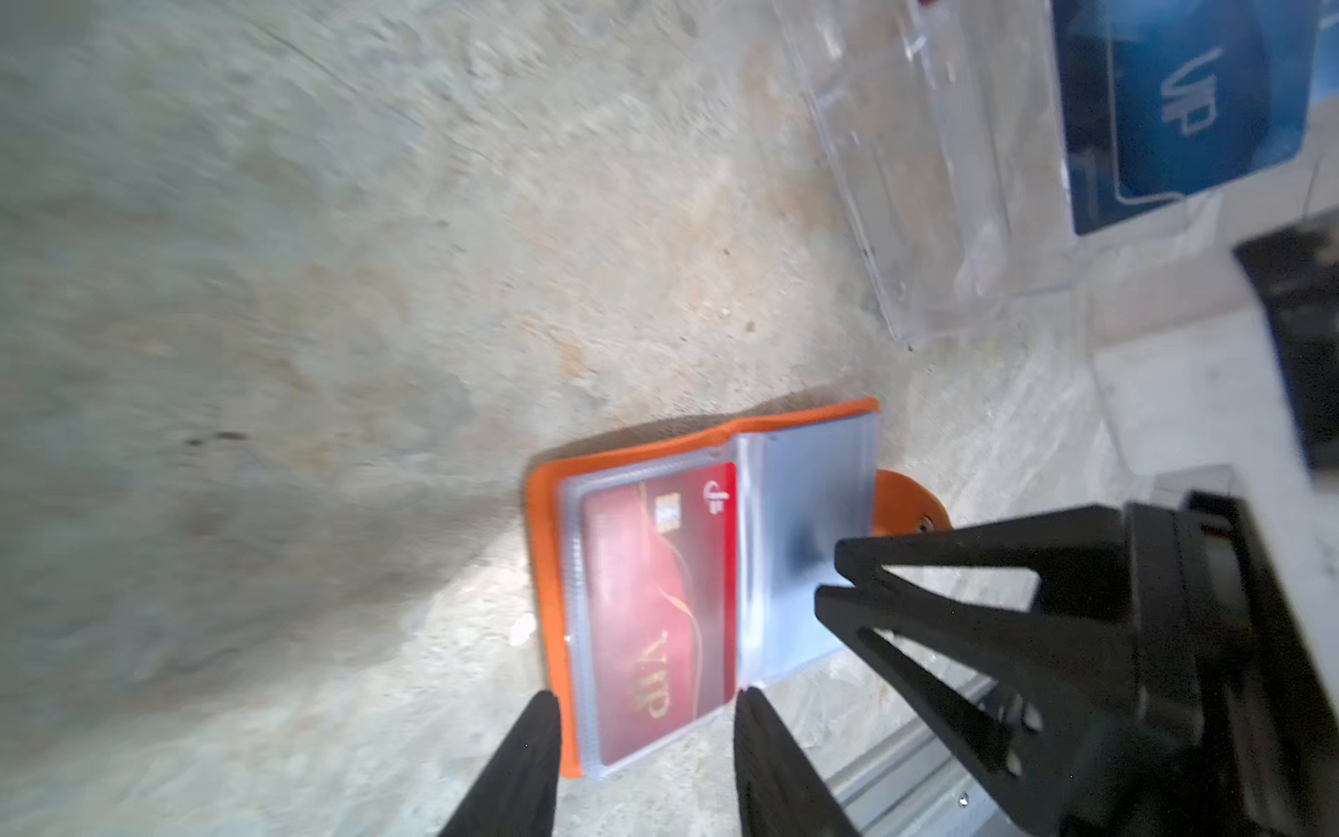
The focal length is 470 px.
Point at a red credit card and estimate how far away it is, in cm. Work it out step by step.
Position in the image: (657, 527)
Opposite edges: (657, 478), (672, 731)
Size in the image = sqrt((672 - 657)**2 + (731 - 478)**2) = 253 px
Physical size ~ 8.3 cm
Depth = focal length * physical size / size in the image = 470 * 8.3 / 253 = 15.4 cm
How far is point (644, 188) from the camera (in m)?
0.133
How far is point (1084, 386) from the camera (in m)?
0.349
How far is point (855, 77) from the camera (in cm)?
16.9
